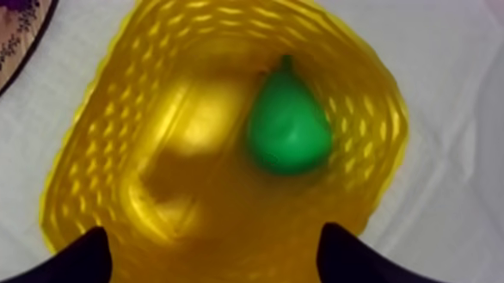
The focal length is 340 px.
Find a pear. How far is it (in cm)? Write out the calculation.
Position in the image: (285, 129)
Edges: (260, 89), (309, 171)
Apparent size = √((309 - 260)² + (171 - 89)²) = 96 px
Real size ≈ 7.3 cm
Distance = focal length · real size / apparent size = 340 · 7.3 / 96 = 25.9 cm
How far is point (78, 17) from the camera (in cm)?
25.5
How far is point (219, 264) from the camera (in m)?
0.248
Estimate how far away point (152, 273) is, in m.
0.234
